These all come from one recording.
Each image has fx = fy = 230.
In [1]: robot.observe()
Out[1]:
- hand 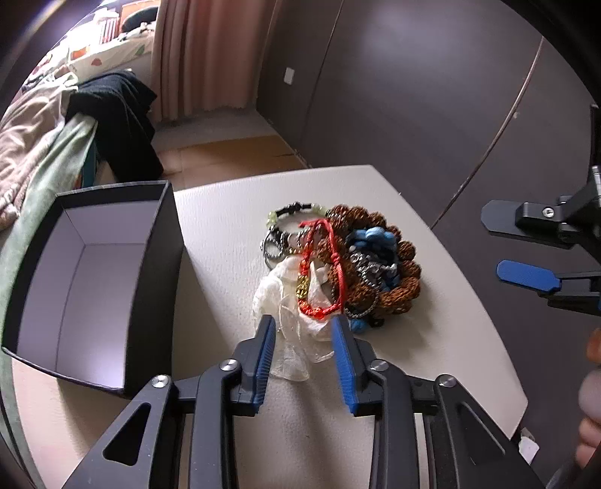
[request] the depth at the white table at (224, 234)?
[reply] roughly 0.176 m
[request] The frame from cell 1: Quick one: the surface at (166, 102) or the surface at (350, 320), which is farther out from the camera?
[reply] the surface at (166, 102)
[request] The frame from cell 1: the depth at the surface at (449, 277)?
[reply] roughly 0.199 m
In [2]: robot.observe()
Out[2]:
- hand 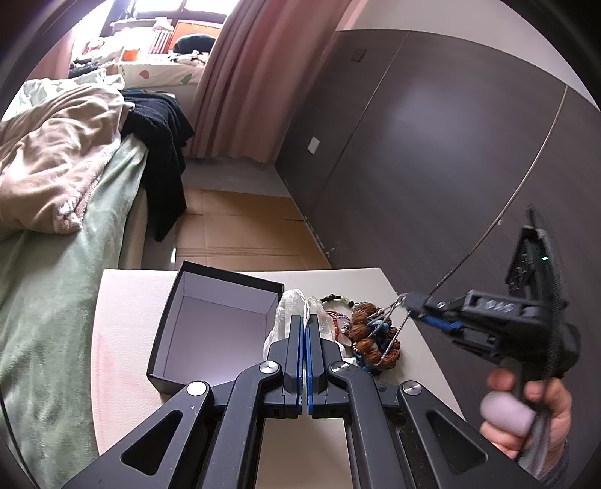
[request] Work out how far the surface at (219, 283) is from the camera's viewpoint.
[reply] roughly 0.224 m
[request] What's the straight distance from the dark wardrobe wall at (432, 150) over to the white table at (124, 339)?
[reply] roughly 0.892 m
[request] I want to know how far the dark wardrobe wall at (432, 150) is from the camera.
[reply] roughly 0.629 m
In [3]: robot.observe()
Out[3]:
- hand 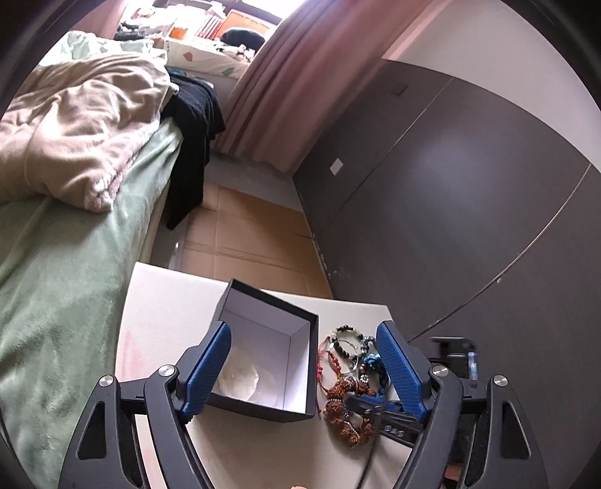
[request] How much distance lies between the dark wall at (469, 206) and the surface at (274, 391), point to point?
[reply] roughly 0.791 m
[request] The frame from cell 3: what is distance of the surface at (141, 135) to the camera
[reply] roughly 0.329 m
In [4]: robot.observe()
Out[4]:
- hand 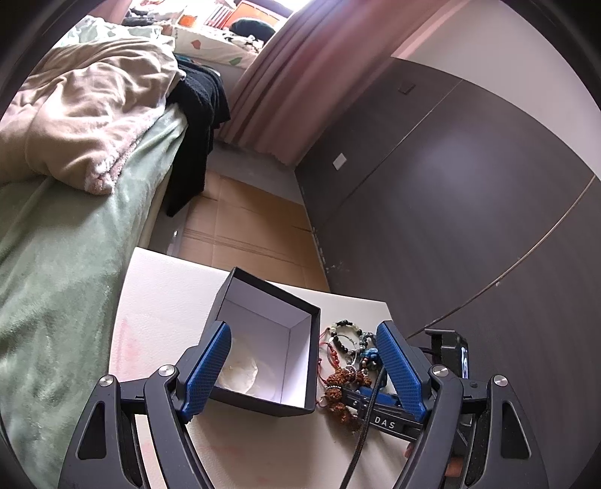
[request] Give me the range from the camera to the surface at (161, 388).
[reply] roughly 0.062 m
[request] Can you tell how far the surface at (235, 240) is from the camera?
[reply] roughly 0.953 m
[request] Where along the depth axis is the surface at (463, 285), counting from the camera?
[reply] roughly 0.605 m
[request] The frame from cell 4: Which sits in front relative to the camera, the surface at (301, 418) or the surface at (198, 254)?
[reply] the surface at (301, 418)
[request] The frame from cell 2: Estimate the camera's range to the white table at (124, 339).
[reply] roughly 0.170 m
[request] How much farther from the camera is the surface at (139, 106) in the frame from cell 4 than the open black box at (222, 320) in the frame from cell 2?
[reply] 0.083 m
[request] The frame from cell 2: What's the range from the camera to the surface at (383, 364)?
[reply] roughly 0.249 m
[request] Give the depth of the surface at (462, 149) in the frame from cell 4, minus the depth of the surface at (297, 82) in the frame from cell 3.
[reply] -0.446 m
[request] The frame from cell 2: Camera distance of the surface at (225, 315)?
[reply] roughly 0.242 m
